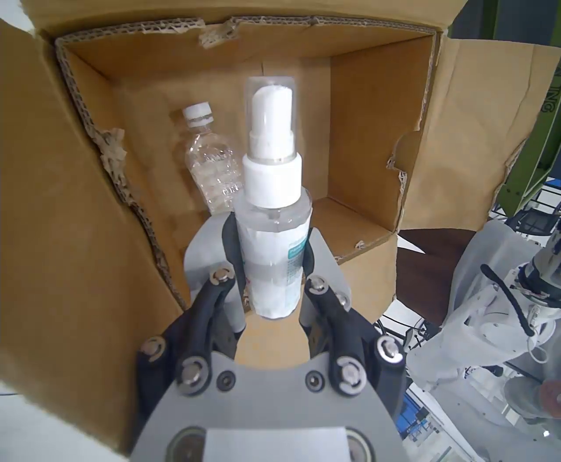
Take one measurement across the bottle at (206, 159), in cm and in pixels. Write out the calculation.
Real size: about 5.8 cm
Endpoints: (188, 169), (230, 148)
Size in the image = sqrt((230 - 188)^2 + (169 - 148)^2) = 47 px
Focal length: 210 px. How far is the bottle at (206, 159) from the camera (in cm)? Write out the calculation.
Depth = focal length * real size / size in the image = 210 * 5.8 / 47 = 25.9 cm
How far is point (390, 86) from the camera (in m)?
0.234
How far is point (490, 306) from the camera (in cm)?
32.2
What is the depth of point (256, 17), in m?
0.118
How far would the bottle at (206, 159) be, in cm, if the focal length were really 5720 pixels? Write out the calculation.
Depth = focal length * real size / size in the image = 5720 * 5.8 / 47 = 705.9 cm
